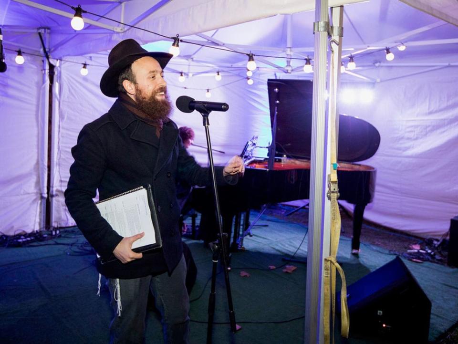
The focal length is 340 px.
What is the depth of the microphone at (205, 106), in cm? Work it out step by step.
Edges: (175, 101), (227, 110)
Real size across the line of sight ≈ 28.2 cm
Apparent size = √((227 - 175)² + (110 - 101)²) = 53 px
Depth = focal length × real size / apparent size = 340 × 28.2 / 53 = 180.9 cm
